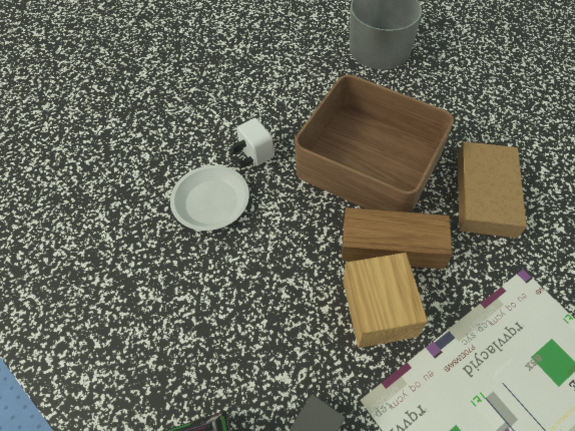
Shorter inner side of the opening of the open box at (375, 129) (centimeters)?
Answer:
11.7 centimeters
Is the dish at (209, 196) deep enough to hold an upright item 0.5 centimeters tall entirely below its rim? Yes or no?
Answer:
yes
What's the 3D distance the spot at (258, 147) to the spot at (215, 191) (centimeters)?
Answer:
6.7 centimeters
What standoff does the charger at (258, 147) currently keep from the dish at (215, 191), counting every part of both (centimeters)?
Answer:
0.9 centimeters
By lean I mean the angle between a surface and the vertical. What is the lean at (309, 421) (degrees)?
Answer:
90°
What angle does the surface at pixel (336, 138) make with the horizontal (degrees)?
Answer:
0°
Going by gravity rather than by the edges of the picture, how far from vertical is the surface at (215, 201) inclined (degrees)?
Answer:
90°
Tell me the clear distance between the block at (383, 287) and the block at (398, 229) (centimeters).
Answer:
0.8 centimeters
